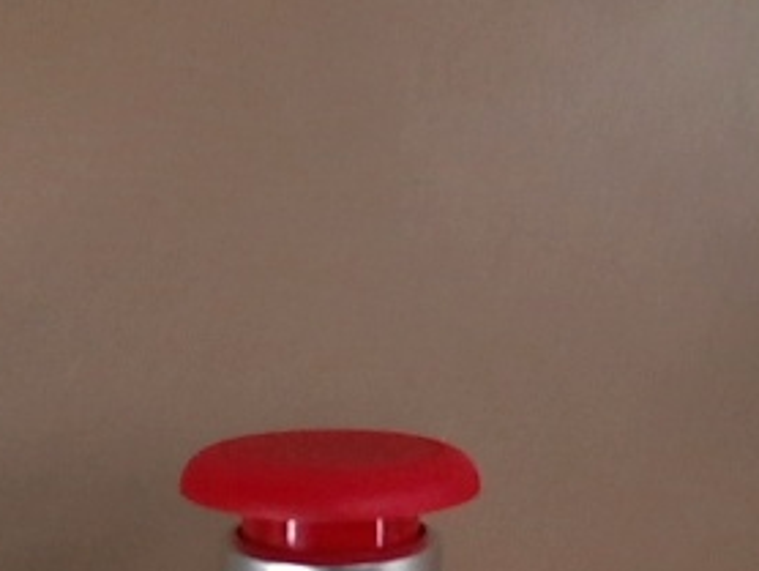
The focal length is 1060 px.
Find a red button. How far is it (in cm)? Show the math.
Pixel: (315, 495)
Endpoints: (189, 497), (470, 497)
Apparent size = 470 − 189 = 281 px
True size ≈ 3.7 cm
Depth = focal length × true size ÷ apparent size = 1060 × 3.7 ÷ 281 = 14.0 cm
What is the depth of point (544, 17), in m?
0.389
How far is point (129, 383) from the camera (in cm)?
40.2
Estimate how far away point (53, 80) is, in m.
0.388
